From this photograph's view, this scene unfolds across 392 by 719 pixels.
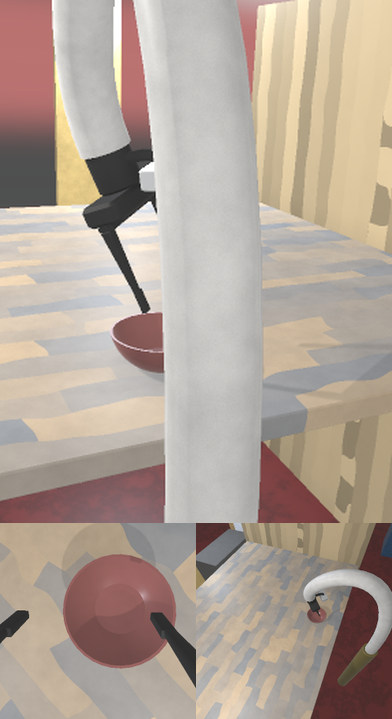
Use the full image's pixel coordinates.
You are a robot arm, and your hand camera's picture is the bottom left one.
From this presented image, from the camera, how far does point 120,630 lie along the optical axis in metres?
0.233

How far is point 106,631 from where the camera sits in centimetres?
23.6

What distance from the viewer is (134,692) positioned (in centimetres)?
24.4

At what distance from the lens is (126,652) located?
0.702ft

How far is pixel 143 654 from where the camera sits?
0.199 metres

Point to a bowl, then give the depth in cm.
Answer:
(117, 610), 23.2 cm

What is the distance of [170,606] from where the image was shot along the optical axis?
0.599ft

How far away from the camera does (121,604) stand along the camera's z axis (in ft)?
0.752
